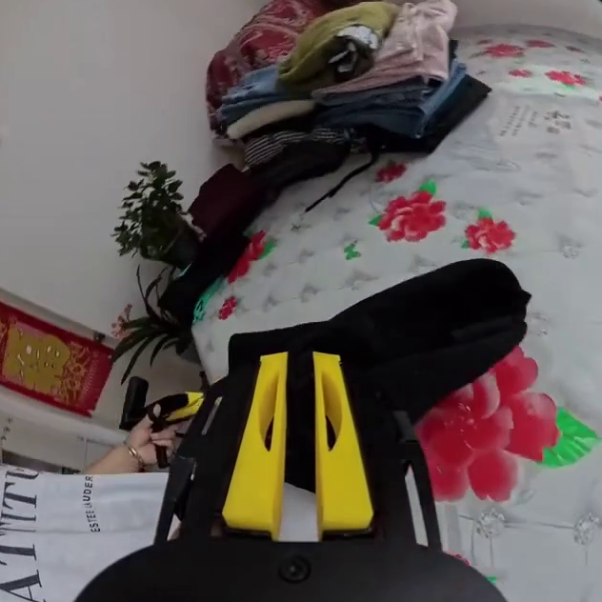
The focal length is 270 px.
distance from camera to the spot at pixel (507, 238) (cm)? around 33.2 cm
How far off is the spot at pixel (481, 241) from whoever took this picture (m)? around 0.359 m
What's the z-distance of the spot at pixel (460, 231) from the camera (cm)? around 39.3 cm
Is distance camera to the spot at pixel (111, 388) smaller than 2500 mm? yes
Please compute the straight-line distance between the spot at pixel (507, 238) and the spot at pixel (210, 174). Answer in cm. around 149.7 cm
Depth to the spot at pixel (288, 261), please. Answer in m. around 0.662 m
